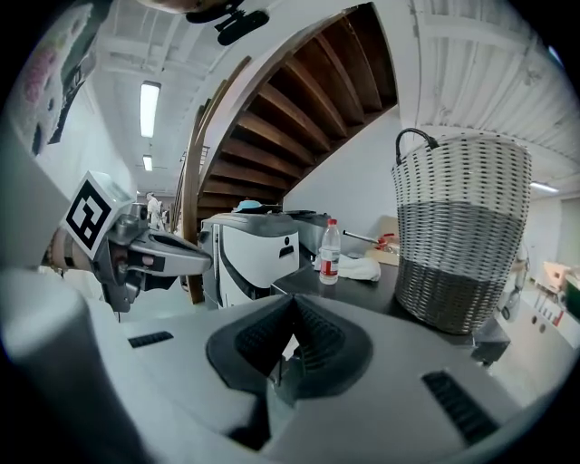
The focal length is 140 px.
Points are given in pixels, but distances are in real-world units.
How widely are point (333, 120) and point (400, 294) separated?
5.006ft

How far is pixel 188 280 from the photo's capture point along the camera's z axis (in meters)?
1.267

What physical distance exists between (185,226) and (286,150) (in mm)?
1338

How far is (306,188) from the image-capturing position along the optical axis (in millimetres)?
1874

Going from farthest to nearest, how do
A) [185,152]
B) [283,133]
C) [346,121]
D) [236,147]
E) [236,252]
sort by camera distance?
[185,152], [346,121], [283,133], [236,147], [236,252]

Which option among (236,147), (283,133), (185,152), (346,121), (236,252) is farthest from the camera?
(185,152)

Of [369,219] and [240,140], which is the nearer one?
[240,140]

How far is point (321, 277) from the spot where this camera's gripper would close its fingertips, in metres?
0.394

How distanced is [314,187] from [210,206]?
1.365 metres

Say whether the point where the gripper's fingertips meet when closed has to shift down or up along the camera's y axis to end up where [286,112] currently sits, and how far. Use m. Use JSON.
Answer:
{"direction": "up", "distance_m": 1.000}

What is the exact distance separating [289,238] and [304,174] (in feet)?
4.207

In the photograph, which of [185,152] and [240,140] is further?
[185,152]

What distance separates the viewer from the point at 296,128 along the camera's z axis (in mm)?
1127

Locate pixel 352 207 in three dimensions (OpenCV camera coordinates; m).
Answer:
(0.708, -0.276, 1.562)

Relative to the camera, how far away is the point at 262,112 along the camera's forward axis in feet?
3.007

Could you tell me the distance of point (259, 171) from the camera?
1566 millimetres

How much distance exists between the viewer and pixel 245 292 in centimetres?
68.4

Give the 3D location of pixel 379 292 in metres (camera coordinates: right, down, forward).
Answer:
(0.282, 0.206, 0.388)

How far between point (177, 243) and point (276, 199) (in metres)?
2.029

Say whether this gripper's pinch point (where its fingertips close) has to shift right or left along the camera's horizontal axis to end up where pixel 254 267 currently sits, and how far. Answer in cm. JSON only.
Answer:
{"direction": "left", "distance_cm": 20.2}

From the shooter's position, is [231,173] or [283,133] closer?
[283,133]

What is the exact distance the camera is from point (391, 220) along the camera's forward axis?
4.244ft

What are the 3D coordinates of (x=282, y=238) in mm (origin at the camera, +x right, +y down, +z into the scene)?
(-69, 52, 800)

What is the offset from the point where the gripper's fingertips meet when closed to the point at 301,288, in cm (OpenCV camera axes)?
(3.1, 13.7, 31.7)

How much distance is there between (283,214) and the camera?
0.847m

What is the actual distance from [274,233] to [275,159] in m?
1.081

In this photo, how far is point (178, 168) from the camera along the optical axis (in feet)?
9.873
